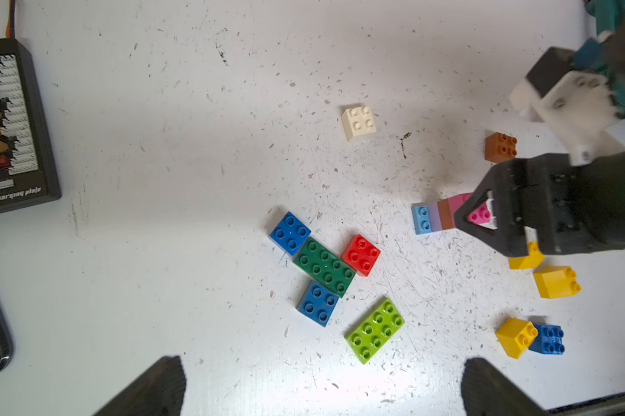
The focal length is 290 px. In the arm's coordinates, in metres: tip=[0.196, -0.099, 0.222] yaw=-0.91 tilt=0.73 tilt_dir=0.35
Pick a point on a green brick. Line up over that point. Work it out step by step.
Green brick: pixel (378, 329)
Spot straight below the gripper: (267, 309)
Gap right in the picture ≈ 0.117 m
Gap up in the picture ≈ -0.021 m
Picture right, in the arm's axes = (cos(yaw), sin(yaw)) = (cos(-0.91), sin(-0.91)) = (0.614, -0.790)
Picture up, in the arm's axes = (-sin(yaw), cos(yaw)) = (0.790, 0.614)
Move = gap right × picture right + gap up × picture up = 0.117 × (0.614, -0.790) + (-0.021) × (0.790, 0.614) = (0.055, -0.105) m
Target = tip + move = (0.196, -0.099) + (0.055, -0.105) = (0.251, -0.204) m
Distance to move = √(0.055² + (-0.105)²) = 0.119 m
Lined up before moving (within 0.02 m)? 0.119 ≥ 0.02, so no
